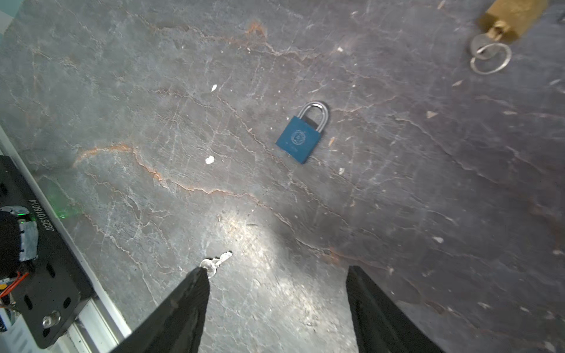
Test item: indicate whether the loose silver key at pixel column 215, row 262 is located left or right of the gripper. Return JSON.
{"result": "left"}
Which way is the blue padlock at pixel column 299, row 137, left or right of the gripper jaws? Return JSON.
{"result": "right"}
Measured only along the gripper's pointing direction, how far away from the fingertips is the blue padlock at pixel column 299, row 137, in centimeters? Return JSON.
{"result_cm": 7}
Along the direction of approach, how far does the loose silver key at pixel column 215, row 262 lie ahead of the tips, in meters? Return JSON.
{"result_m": 0.05}
